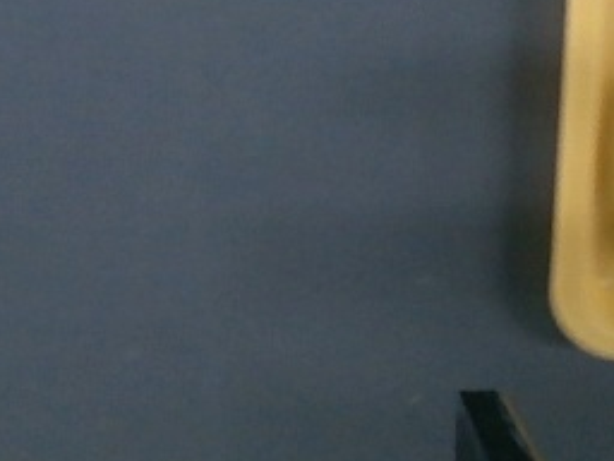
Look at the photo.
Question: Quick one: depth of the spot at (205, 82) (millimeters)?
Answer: 434 millimeters

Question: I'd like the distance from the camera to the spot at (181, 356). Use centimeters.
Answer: 49.0 centimeters

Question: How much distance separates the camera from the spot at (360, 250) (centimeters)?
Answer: 46.4 centimeters

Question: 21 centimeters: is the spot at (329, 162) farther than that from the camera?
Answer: Yep

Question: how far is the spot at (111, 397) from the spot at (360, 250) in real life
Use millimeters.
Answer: 156 millimeters

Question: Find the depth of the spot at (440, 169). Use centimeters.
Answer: 44.6 centimeters

